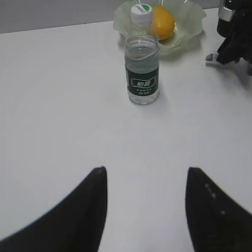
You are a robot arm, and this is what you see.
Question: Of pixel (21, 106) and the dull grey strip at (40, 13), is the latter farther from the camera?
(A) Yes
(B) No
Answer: A

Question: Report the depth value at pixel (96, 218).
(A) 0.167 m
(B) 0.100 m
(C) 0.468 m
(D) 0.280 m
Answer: B

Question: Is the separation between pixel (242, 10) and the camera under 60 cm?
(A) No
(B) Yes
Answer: B

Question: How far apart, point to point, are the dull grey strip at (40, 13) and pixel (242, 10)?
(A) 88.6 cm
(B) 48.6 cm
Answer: B

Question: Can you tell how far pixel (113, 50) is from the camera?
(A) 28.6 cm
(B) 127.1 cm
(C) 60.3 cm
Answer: C

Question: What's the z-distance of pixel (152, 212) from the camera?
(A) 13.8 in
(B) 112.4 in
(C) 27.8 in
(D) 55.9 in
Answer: A

